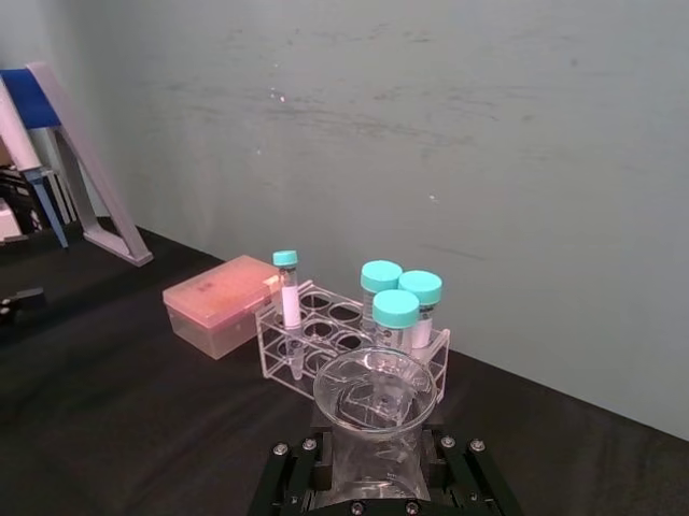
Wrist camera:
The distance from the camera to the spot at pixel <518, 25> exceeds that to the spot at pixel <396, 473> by 39.7 cm.
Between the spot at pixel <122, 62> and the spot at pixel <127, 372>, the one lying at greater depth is the spot at pixel <122, 62>.
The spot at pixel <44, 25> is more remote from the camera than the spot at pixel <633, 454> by 91.5 cm.
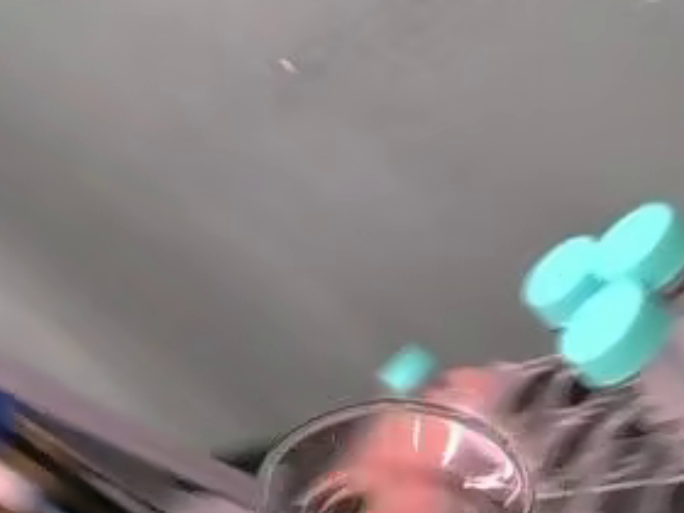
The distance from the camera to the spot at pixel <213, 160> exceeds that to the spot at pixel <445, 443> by 90.3 cm.
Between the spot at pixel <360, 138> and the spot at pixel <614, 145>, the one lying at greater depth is the spot at pixel <360, 138>.
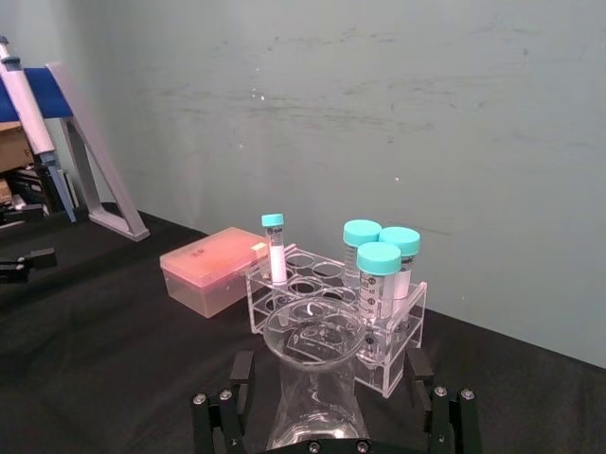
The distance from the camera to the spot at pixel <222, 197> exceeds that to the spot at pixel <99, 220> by 34.9 cm.
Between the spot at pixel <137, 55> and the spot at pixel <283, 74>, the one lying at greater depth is the spot at pixel <137, 55>.
